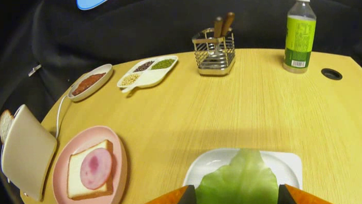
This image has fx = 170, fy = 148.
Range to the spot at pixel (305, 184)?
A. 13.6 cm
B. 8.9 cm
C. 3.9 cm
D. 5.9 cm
A. 13.6 cm
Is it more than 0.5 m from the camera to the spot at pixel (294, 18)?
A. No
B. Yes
A. No
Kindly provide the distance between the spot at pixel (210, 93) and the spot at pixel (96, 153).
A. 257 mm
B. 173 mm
A. 257 mm
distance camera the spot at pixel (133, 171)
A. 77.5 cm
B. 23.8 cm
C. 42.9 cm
B. 23.8 cm
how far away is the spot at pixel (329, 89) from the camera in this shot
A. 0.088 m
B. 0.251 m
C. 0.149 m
B. 0.251 m
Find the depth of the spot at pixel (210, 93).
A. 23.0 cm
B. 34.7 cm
B. 34.7 cm
